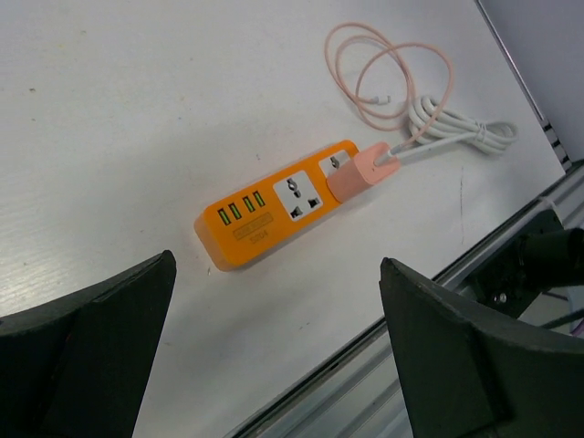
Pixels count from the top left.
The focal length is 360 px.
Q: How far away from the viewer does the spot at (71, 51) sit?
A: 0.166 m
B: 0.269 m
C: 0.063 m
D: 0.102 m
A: B
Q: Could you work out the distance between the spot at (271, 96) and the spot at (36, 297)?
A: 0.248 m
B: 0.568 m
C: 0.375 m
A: A
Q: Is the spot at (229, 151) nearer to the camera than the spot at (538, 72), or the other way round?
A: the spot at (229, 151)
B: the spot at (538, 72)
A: A
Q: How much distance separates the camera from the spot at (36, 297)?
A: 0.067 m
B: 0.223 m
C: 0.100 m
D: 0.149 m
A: B
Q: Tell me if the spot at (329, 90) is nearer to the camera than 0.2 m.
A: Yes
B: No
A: B
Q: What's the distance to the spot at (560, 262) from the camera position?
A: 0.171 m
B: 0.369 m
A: B
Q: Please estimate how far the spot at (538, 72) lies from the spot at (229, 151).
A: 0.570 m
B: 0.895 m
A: A
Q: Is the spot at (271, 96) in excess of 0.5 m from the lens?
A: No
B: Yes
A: A
